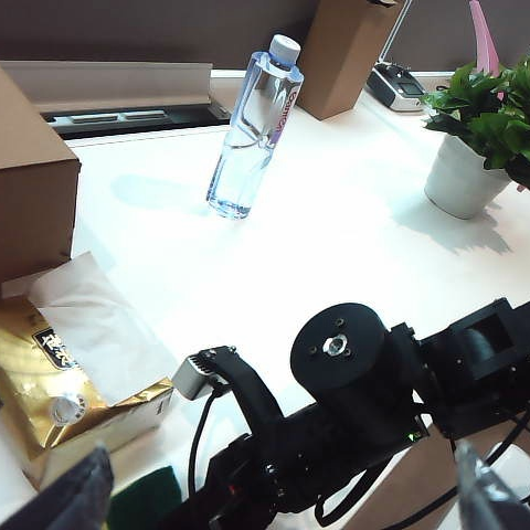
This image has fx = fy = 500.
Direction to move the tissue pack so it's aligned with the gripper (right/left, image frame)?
Right
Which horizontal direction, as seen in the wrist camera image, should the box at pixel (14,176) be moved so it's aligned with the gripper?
Right
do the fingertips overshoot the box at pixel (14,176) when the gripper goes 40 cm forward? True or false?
True
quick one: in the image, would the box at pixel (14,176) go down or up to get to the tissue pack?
Down
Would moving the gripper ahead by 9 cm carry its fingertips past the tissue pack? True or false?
False
